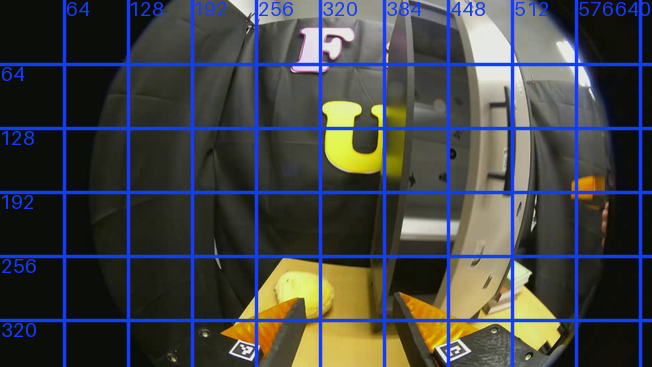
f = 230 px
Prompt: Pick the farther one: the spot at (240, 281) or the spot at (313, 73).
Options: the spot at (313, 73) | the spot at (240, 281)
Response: the spot at (240, 281)

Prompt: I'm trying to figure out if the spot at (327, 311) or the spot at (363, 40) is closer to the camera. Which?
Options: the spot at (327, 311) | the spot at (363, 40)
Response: the spot at (327, 311)

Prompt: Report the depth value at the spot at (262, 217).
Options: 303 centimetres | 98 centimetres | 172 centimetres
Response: 98 centimetres

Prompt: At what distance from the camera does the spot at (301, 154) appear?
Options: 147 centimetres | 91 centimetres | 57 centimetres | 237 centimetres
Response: 91 centimetres

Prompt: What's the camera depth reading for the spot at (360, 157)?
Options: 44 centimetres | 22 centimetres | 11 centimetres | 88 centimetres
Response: 88 centimetres

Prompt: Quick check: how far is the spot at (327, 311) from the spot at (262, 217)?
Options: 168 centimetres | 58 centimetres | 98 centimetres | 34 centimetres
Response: 58 centimetres

